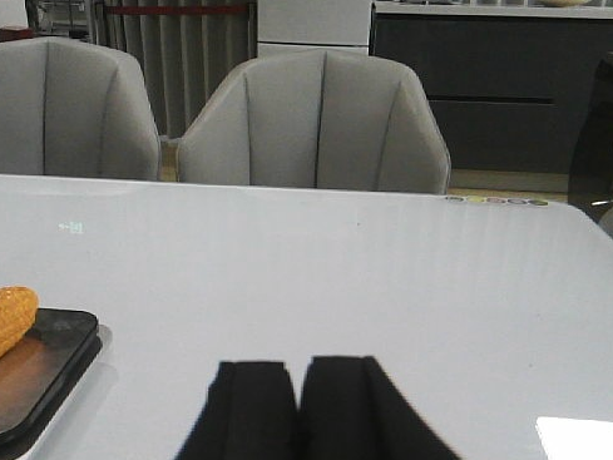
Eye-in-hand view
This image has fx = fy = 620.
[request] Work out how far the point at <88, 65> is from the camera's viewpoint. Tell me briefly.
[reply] The point at <88, 65> sits about 45 inches away.
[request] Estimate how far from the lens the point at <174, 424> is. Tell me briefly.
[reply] Looks like 16 inches.
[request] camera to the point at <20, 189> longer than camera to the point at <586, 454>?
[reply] yes
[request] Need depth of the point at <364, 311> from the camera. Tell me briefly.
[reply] 22 inches, roughly.
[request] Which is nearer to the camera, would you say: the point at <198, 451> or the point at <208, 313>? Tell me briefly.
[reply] The point at <198, 451> is nearer the lens.
